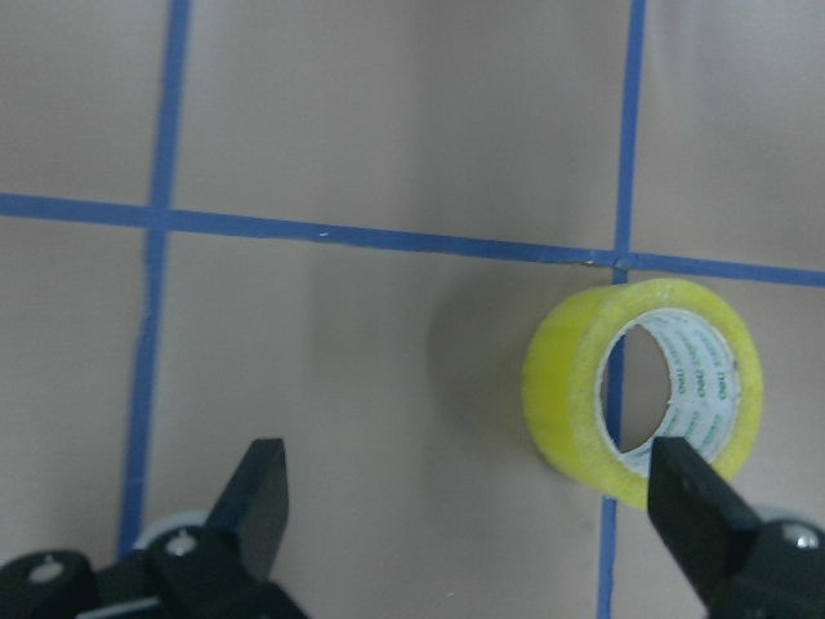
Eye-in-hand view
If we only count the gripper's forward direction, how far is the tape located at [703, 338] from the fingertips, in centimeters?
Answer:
around 15.3 cm
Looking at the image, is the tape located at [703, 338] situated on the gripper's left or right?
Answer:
right
